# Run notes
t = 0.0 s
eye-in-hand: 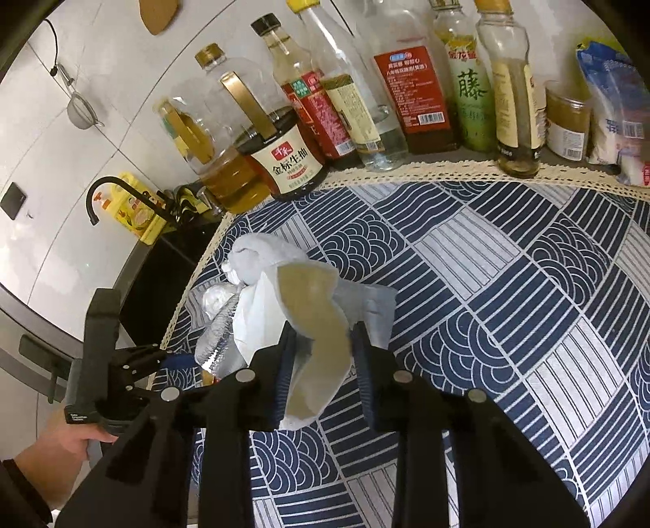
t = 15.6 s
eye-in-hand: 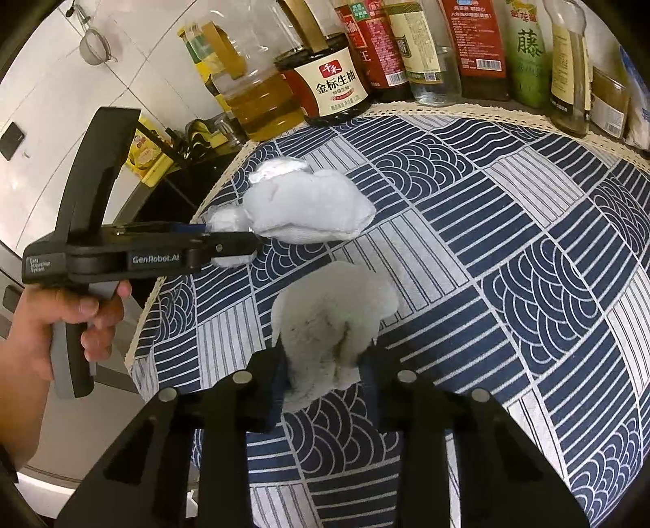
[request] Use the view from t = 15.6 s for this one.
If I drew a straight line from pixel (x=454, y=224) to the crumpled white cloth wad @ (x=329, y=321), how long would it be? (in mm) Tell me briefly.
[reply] I get 123 mm.
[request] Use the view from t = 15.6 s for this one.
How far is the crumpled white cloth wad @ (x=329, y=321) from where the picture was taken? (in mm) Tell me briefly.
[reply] It's about 94 mm away.
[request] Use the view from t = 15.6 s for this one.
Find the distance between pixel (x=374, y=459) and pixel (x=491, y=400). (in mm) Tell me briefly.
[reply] Looks like 87 mm.
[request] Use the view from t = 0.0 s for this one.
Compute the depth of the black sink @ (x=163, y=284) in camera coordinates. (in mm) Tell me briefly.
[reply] 696 mm from the camera.
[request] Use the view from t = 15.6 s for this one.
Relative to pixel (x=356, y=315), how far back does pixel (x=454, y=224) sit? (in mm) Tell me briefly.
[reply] 64 mm behind.
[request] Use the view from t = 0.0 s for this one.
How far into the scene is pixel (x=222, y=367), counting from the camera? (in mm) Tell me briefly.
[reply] 181 mm or so.
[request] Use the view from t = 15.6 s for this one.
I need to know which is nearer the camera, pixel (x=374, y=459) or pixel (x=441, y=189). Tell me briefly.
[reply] Pixel (x=374, y=459) is in front.
